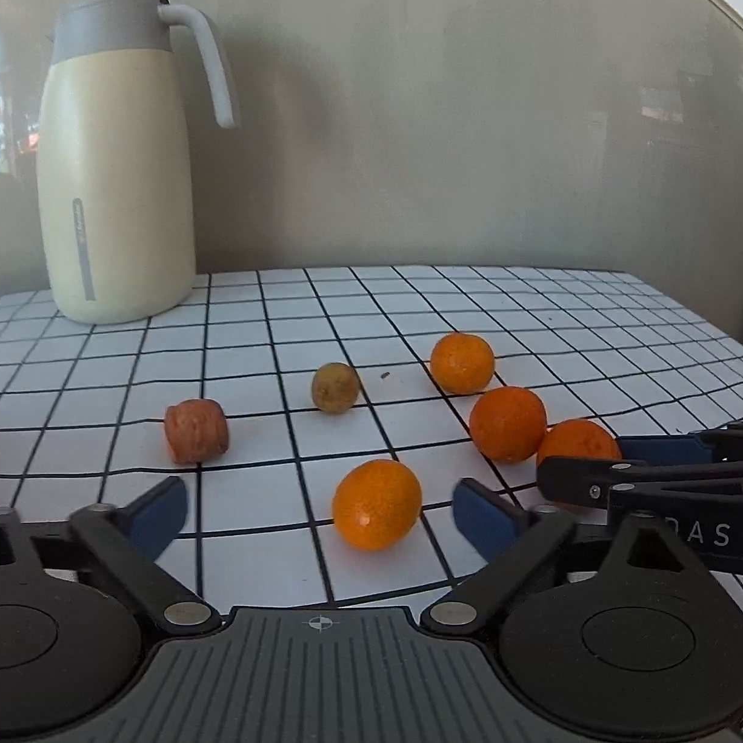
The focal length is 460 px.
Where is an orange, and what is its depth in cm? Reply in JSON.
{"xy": [376, 503], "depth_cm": 15.7}
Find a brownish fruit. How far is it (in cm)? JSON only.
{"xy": [194, 426], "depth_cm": 19.7}
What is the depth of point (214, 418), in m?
0.201
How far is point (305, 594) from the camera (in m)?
0.151
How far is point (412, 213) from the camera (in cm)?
47.8
